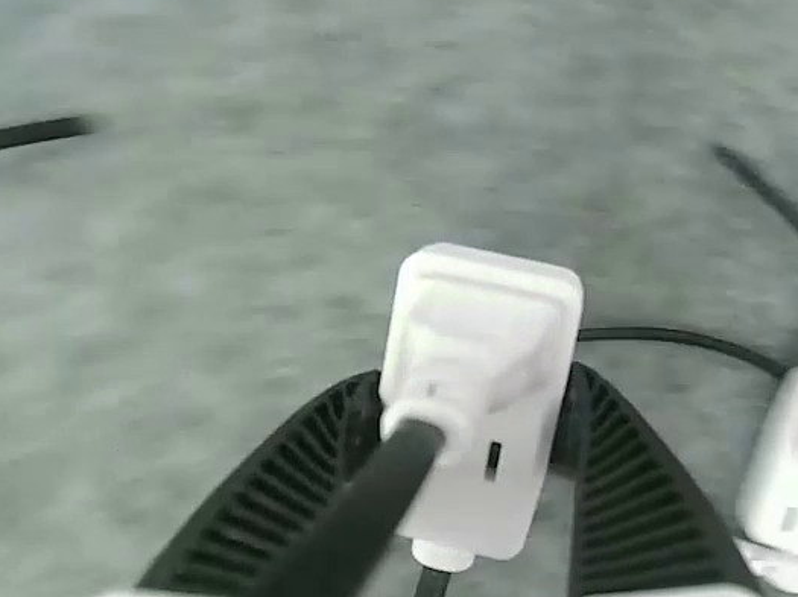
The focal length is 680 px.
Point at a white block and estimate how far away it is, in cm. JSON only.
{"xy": [484, 318], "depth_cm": 11.7}
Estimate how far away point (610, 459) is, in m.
0.103
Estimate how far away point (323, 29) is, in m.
0.207
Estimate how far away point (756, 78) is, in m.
0.218
